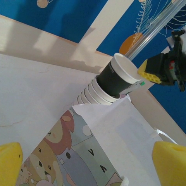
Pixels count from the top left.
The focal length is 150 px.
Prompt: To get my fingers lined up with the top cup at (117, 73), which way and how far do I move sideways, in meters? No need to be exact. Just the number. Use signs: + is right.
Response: 0.07

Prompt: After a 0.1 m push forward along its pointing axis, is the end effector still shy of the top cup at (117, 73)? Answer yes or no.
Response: yes

